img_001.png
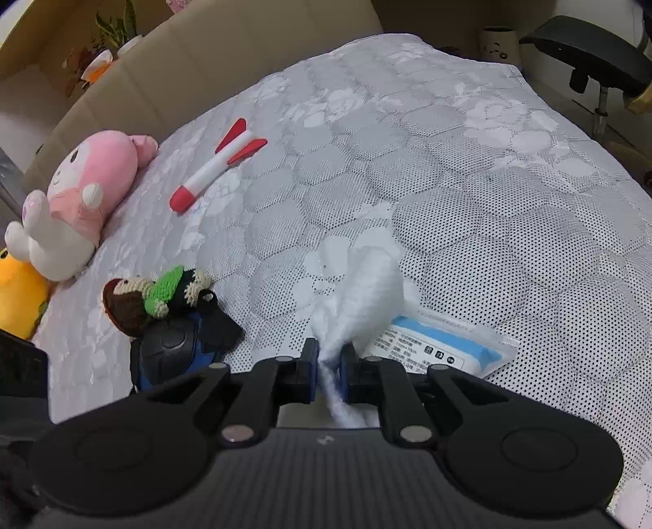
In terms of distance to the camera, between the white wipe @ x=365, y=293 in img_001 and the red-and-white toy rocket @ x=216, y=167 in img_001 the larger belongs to the red-and-white toy rocket.
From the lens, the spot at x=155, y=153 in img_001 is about 70.6 cm away.
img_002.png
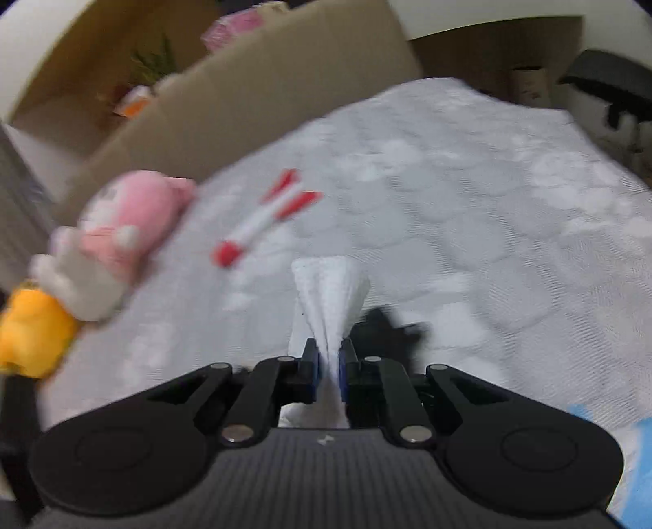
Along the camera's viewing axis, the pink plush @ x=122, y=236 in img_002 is 48.5 cm out.
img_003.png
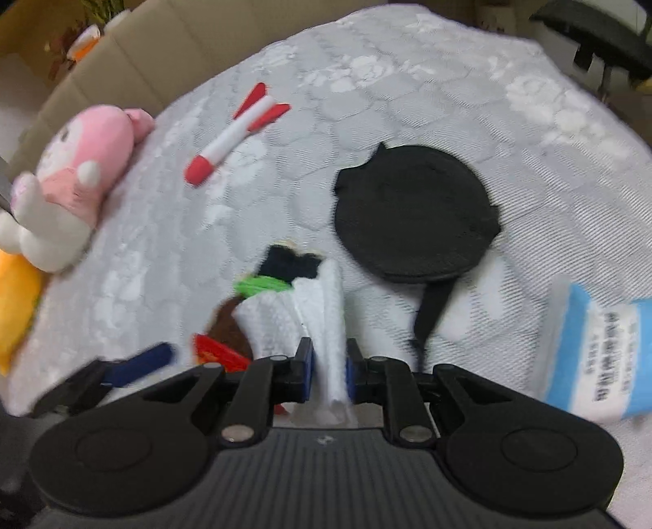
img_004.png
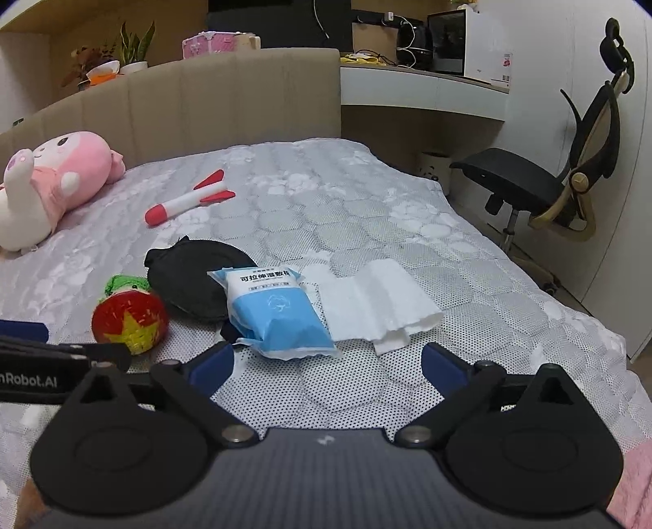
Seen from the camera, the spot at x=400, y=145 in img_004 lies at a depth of 167.4 cm.
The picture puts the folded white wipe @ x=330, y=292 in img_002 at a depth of 14.0 cm.
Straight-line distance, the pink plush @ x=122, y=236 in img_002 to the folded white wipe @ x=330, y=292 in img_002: 52.9 cm.
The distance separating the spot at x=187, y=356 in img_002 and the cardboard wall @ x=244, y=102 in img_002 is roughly 71.6 cm.
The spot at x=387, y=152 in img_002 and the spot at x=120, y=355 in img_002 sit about 54.6 cm from each other.
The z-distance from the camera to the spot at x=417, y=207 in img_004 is 49.6 cm.
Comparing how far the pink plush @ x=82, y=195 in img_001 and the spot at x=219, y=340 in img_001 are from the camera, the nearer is the spot at x=219, y=340 in img_001.
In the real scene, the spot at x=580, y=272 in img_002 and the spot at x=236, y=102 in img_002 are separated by 86.9 cm, point to point.
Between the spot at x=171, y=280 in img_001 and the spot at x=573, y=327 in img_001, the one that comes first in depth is the spot at x=573, y=327 in img_001.
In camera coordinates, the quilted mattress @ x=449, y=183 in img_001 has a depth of 25.1 cm.
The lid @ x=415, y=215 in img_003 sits 19.9 cm from the camera.
